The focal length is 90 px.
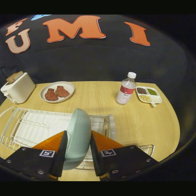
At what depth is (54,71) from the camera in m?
0.487

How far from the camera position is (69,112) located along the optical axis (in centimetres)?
37.2

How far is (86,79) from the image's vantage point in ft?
1.790

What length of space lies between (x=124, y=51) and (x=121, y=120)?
1.345ft

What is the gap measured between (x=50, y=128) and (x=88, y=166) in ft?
0.729

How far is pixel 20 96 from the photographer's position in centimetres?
33.9

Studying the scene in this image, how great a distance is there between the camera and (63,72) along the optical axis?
1.641ft

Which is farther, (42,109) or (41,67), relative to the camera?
(41,67)

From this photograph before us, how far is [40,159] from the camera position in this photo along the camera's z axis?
4.8cm

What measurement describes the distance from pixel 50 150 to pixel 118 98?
36.0 centimetres

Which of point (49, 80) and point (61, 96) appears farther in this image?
point (49, 80)

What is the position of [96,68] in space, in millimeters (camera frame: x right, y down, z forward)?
(-1, -198, 495)

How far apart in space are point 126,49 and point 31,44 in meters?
0.551

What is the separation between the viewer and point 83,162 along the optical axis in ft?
0.709

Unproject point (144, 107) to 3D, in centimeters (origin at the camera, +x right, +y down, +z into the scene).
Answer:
(24.4, 5.1, 41.8)

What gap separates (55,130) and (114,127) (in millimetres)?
218

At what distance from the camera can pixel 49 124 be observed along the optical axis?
0.305 m

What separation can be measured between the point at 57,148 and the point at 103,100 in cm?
36.1

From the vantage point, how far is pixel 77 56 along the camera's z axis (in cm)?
43.2

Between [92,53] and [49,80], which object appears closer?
[92,53]

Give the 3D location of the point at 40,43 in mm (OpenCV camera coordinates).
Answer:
(-291, -367, 335)
